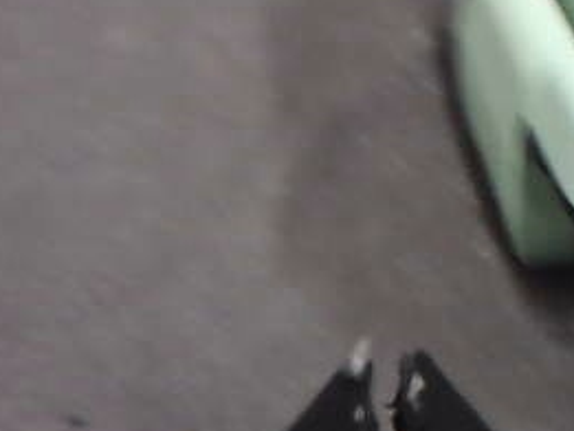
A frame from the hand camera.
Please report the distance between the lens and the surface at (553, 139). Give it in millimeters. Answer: I'd estimate 247 mm.
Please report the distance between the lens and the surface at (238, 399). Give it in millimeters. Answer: I'd estimate 268 mm.
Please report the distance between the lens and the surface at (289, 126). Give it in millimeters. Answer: I'd estimate 364 mm.
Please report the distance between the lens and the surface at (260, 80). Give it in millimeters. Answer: I'd estimate 387 mm.
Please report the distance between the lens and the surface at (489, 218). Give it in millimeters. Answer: I'd estimate 327 mm.
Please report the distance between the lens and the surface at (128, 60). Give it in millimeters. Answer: I'd estimate 395 mm.
